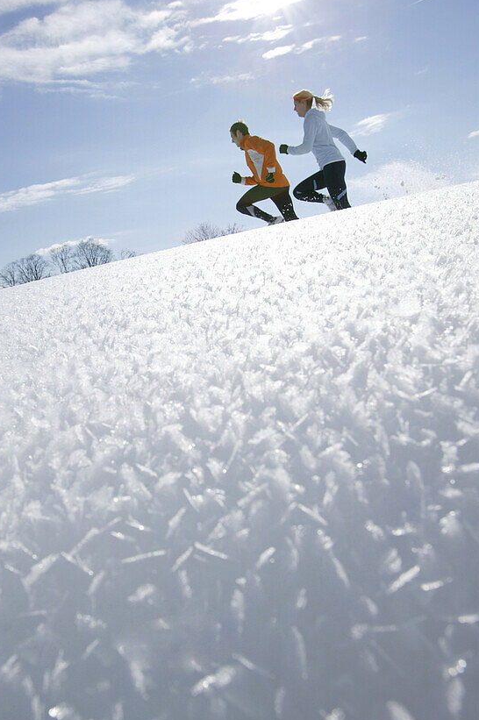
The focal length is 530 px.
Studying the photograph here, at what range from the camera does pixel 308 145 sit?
6.12m

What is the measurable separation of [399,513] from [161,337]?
2.25 feet

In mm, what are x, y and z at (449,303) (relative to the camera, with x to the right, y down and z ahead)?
(338, -89, 879)

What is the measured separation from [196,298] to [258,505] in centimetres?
95

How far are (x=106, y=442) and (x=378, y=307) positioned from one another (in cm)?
53

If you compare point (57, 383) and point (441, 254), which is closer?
point (57, 383)

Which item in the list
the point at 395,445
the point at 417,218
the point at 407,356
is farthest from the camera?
the point at 417,218

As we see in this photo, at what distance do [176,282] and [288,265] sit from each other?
414 mm

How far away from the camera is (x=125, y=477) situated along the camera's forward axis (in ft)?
1.92

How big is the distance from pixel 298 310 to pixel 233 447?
19.3 inches

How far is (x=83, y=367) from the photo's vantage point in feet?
3.21

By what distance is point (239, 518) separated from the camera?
50cm

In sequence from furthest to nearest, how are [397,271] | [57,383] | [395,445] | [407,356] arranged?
[397,271] → [57,383] → [407,356] → [395,445]

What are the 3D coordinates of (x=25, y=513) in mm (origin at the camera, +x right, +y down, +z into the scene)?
(-236, 169, 563)

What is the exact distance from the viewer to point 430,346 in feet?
2.43

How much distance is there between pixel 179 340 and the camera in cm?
102

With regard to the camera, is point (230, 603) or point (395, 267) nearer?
point (230, 603)

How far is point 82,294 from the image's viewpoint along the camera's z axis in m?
2.16

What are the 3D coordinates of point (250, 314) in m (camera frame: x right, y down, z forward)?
(0.02, -0.09, 1.09)

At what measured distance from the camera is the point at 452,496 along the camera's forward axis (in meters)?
0.50

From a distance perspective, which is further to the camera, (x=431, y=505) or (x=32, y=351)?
(x=32, y=351)

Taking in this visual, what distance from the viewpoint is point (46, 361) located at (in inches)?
42.7

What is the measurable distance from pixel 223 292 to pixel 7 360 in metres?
0.56
